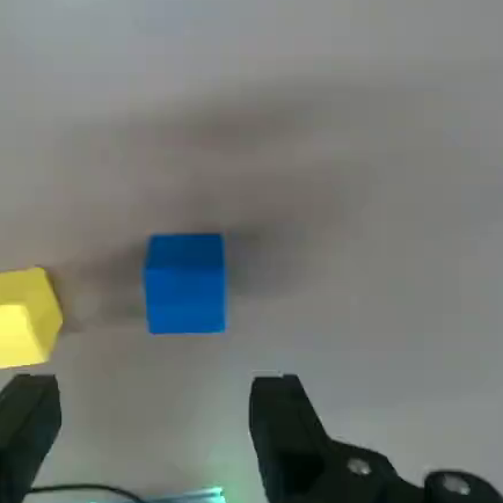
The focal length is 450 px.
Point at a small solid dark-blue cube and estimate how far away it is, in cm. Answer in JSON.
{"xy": [184, 265], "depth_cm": 27.3}
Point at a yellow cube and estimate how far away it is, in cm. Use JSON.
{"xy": [6, 321], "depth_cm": 28.6}
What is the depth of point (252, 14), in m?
0.250
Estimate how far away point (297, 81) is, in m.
0.266
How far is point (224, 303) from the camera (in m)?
0.277
